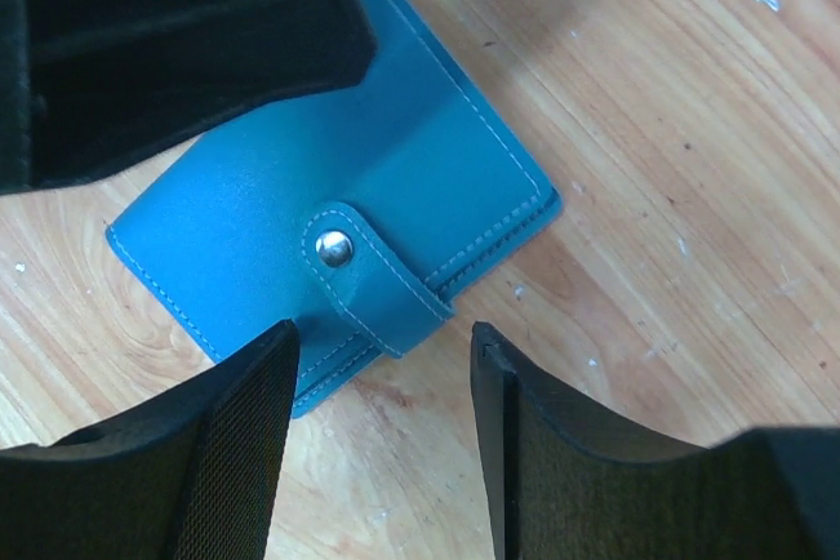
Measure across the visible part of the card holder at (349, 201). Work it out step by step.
Physical span ≈ 10.3 cm
Opposite edges: (200, 344), (476, 87)
Span in the image = √((476 - 200)² + (344 - 87)²) = 377 px
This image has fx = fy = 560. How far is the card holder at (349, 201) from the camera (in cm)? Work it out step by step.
Distance = focal length × physical span / span in the image = 560 × 10.3 / 377 = 15.3 cm
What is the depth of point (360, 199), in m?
0.145
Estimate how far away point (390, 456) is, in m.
0.170
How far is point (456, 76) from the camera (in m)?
0.140
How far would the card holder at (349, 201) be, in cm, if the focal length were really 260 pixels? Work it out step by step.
Distance = focal length × physical span / span in the image = 260 × 10.3 / 377 = 7.1 cm
